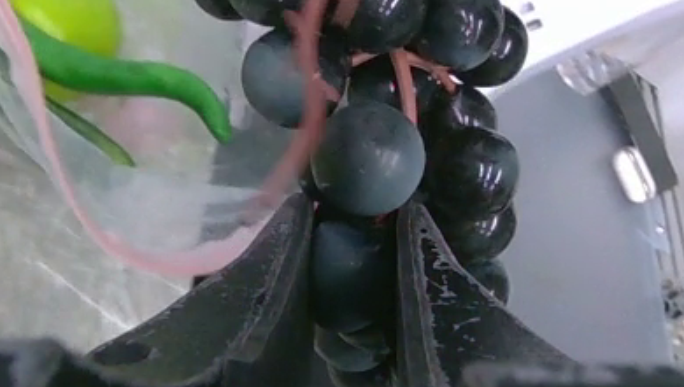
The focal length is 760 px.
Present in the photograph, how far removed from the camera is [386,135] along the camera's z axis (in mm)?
129

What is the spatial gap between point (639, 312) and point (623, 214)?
0.108m

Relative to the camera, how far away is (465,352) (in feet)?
0.255

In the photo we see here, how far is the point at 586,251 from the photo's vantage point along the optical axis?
71.7 centimetres

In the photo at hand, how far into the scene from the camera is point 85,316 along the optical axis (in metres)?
0.414

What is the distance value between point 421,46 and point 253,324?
7.8cm

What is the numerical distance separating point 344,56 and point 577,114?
2.349 ft

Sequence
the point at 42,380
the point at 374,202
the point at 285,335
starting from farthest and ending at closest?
the point at 374,202 > the point at 285,335 > the point at 42,380

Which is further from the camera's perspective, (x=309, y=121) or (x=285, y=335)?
(x=309, y=121)

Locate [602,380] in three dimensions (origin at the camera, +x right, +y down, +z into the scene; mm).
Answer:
(12, 8, 34)

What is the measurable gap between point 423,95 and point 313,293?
4.9cm

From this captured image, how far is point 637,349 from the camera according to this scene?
2.328 ft

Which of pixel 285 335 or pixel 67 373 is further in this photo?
pixel 285 335

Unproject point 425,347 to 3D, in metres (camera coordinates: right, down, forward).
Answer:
(0.009, 0.016, 0.079)

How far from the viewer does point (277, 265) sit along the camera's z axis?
0.107 metres

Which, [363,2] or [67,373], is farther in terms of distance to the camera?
[363,2]

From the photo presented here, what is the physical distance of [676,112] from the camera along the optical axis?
1.318 m

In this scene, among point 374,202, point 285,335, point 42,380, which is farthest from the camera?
point 374,202

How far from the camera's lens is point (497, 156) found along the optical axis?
0.141 meters

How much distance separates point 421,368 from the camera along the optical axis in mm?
73

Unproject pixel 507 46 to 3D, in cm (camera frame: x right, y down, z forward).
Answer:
(3.4, -3.0, 15.3)

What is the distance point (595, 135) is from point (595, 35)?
0.437 m
